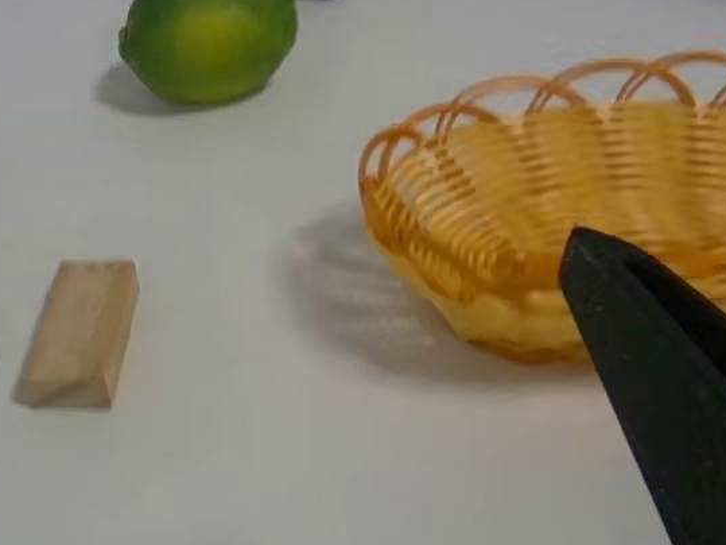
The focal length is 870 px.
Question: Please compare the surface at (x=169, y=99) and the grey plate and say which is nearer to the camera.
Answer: I can't find the grey plate in this picture.

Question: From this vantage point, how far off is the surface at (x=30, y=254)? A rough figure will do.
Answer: Looks like 14 inches.

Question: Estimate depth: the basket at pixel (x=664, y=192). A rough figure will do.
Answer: Close to 14 inches.

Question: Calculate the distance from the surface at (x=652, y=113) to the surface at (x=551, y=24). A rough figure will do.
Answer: About 6 inches, straight-line.

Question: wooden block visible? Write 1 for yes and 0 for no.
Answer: 1

